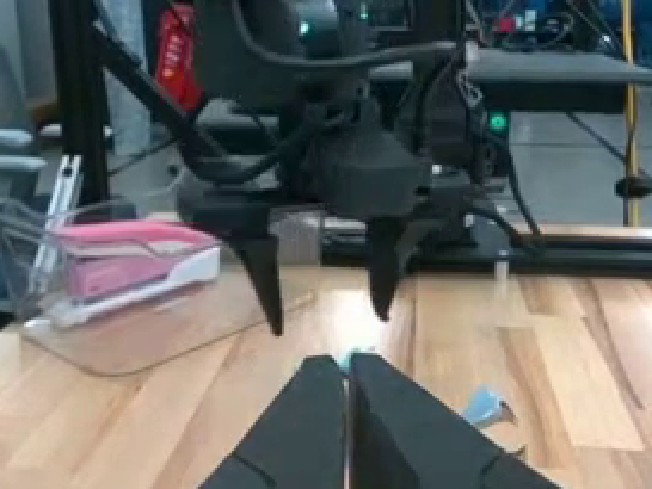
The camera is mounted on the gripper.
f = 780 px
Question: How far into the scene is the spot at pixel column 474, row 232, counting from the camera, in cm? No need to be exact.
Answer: 81 cm.

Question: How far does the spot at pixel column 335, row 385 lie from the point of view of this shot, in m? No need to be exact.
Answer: 0.09 m.

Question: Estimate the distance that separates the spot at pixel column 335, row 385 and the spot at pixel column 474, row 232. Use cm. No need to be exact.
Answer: 73 cm.

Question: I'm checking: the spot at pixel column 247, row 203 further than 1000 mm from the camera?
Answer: No.

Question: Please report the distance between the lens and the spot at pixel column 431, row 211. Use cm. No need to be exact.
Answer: 49 cm.

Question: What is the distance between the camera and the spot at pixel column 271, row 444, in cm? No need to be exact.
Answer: 7 cm.

